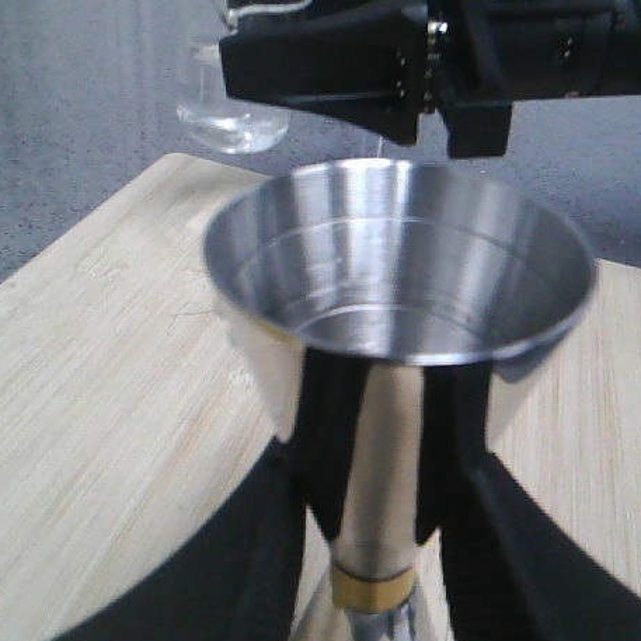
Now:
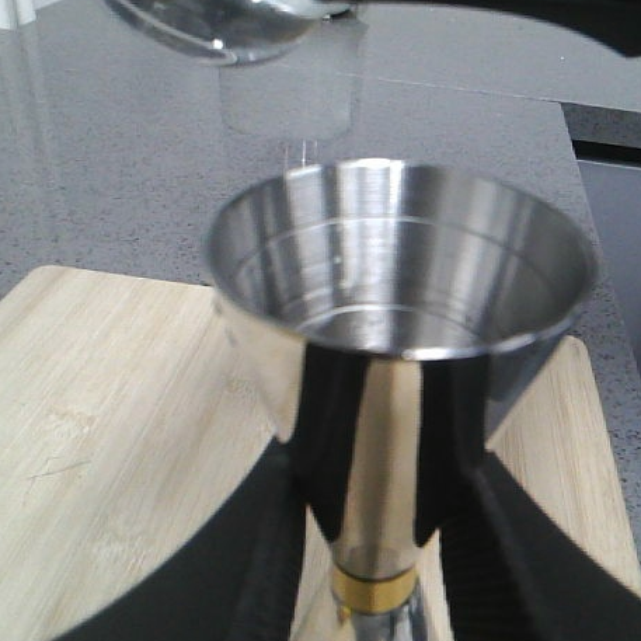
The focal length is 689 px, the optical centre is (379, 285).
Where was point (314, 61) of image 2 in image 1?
hidden
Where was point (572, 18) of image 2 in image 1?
moved
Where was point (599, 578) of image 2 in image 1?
on the gripper
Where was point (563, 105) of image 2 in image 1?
out of view
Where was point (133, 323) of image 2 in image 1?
hidden
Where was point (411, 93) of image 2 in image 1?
hidden
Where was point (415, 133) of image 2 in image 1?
hidden
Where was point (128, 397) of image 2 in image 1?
hidden
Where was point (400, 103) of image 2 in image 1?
hidden
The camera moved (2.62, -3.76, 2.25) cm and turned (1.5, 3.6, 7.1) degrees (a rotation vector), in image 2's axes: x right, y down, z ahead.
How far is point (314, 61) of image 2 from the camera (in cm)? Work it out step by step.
Match in image 1: hidden, so can't triangulate
Estimated depth ≈ 77.9 cm
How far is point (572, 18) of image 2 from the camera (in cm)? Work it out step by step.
Match in image 1: it moved, so can't triangulate
Estimated depth ≈ 12.0 cm
